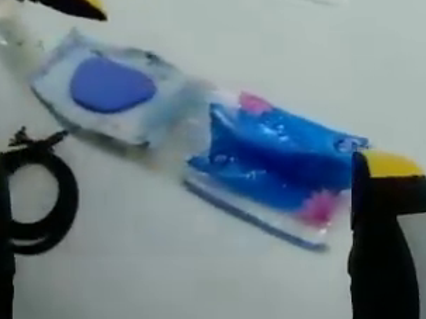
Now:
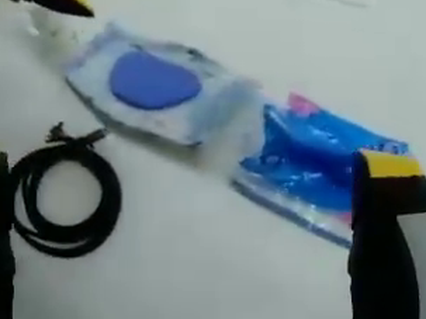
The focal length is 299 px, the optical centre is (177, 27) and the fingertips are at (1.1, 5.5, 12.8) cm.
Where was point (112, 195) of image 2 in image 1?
[70, 194]
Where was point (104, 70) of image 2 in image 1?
[66, 77]
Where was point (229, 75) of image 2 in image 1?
[184, 77]
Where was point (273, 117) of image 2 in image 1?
[219, 116]
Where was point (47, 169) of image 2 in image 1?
[12, 171]
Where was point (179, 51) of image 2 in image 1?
[137, 55]
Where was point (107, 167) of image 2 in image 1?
[66, 169]
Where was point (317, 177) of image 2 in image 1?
[265, 175]
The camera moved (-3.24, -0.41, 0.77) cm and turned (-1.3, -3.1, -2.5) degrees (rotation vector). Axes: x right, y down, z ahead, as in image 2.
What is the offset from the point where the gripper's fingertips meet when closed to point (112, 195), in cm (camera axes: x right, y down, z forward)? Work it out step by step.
In image 1: (70, 194)
Lens distortion: too large to triangulate
Estimated depth ~ 20.7 cm
Right of the camera ~ -5.1 cm
Down from the camera ~ 13.4 cm
From the fingertips = (right, down, depth) - fingertips = (-5.1, 13.4, 20.7) - (1.1, 5.5, 12.8) = (-6.2, 7.9, 7.9) cm
Between the fingers? no
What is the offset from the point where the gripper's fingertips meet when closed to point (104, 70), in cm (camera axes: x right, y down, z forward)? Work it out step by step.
In image 1: (66, 77)
Lens distortion: too large to triangulate
Estimated depth ~ 33.8 cm
Right of the camera ~ -8.4 cm
Down from the camera ~ 5.1 cm
From the fingertips = (right, down, depth) - fingertips = (-8.4, 5.1, 33.8) - (1.1, 5.5, 12.8) = (-9.5, -0.4, 21.0) cm
Between the fingers? no
